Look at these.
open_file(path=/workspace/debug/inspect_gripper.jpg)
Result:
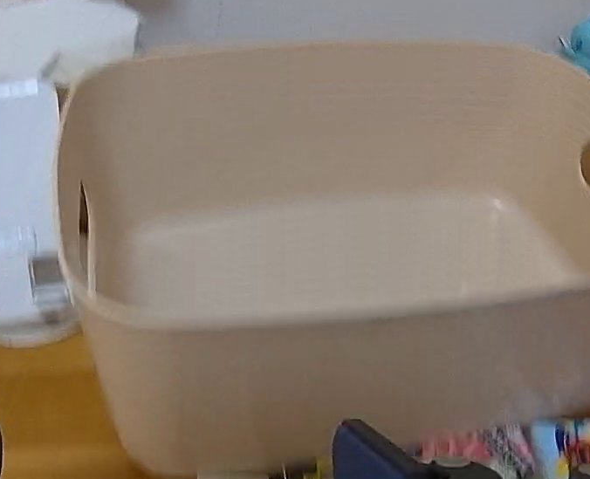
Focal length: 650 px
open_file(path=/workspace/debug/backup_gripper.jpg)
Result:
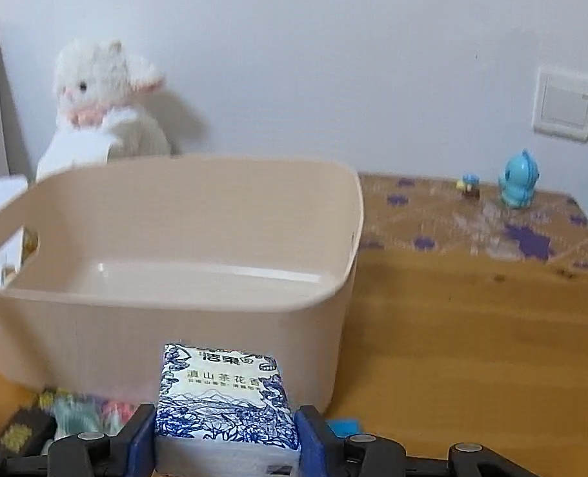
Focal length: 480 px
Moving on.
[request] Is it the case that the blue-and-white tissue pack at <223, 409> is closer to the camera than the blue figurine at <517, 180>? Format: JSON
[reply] {"result": true}
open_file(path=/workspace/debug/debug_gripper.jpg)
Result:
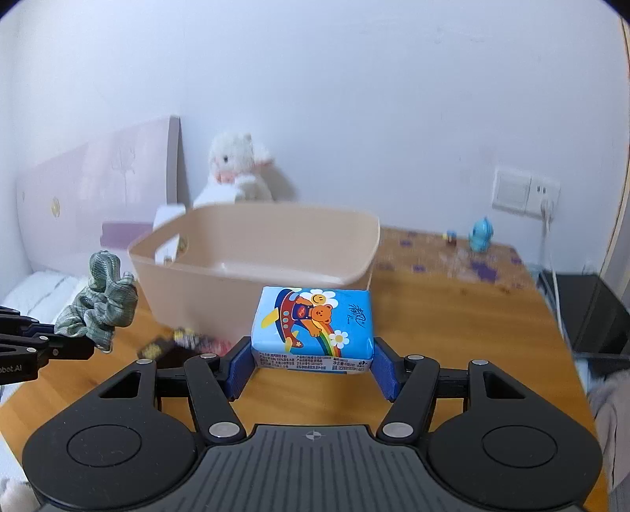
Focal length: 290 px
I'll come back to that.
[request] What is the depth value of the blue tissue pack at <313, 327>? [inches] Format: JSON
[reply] {"result_in": 5.3}
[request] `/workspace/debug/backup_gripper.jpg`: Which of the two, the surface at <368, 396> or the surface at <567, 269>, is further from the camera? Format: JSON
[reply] {"result": "surface at <567, 269>"}
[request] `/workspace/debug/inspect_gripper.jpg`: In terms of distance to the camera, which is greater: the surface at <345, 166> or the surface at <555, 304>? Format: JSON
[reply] {"result": "surface at <345, 166>"}
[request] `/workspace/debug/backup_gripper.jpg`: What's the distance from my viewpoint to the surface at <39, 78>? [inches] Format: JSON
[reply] {"result_in": 26.2}
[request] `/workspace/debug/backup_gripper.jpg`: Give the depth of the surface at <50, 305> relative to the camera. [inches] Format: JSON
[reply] {"result_in": 10.0}
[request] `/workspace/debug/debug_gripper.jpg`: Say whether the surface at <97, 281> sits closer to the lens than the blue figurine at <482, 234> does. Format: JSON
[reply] {"result": true}
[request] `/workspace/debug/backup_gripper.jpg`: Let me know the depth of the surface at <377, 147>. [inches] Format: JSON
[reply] {"result_in": 26.0}
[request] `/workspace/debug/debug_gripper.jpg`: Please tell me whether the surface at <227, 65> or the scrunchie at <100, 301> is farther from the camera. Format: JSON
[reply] {"result": "surface at <227, 65>"}
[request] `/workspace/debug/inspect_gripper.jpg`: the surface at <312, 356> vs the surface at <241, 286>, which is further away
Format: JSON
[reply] {"result": "surface at <241, 286>"}
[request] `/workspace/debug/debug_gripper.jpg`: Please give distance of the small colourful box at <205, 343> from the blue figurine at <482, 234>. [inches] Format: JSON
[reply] {"result_in": 21.6}
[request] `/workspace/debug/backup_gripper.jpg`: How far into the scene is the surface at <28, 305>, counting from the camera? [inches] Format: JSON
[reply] {"result_in": 10.2}
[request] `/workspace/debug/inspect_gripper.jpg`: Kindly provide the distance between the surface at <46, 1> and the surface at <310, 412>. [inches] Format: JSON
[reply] {"result_in": 13.1}
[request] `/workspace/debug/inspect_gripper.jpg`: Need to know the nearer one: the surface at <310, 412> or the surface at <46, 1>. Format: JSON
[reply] {"result": "surface at <310, 412>"}
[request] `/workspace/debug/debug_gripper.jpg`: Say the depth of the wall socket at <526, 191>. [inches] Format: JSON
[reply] {"result_in": 20.2}
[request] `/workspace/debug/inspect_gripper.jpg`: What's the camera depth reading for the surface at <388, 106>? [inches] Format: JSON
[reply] {"result_in": 15.5}
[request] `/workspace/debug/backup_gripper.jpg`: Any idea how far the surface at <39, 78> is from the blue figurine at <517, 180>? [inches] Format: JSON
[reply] {"result_in": 28.1}
